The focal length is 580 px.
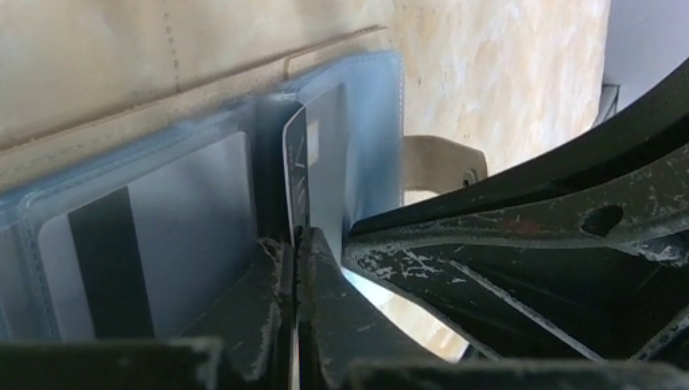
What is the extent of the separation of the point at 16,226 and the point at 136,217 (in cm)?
2.5

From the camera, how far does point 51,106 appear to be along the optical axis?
9.8cm

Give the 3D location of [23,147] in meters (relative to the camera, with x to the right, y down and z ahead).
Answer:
(-0.056, -0.008, 0.096)

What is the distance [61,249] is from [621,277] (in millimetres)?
131

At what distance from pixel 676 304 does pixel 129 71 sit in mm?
129

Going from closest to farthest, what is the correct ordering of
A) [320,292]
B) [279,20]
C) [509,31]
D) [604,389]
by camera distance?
[604,389] < [320,292] < [279,20] < [509,31]

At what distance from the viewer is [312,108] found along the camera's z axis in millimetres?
159

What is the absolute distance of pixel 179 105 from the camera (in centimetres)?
12.4

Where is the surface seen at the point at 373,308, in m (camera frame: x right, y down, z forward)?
(0.004, 0.018, 0.093)

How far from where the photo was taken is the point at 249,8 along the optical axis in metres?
0.14

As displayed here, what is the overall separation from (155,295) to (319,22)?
0.287 feet

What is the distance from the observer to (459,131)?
0.895 feet

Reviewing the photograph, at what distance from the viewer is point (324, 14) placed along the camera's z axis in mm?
163

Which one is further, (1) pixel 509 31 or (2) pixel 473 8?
(1) pixel 509 31

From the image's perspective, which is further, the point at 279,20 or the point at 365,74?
the point at 365,74

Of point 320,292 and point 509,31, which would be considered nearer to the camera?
point 320,292

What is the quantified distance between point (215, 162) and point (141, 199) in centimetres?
2.1

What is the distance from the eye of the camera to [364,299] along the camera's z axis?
9.7 cm

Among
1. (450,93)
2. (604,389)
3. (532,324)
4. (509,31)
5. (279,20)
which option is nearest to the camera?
(604,389)

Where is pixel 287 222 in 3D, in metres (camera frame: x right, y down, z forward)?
(-0.015, 0.007, 0.153)

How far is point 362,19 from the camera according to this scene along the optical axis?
18.1cm

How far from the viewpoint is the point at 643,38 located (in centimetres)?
61.3

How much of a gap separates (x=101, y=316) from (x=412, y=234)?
0.287 feet
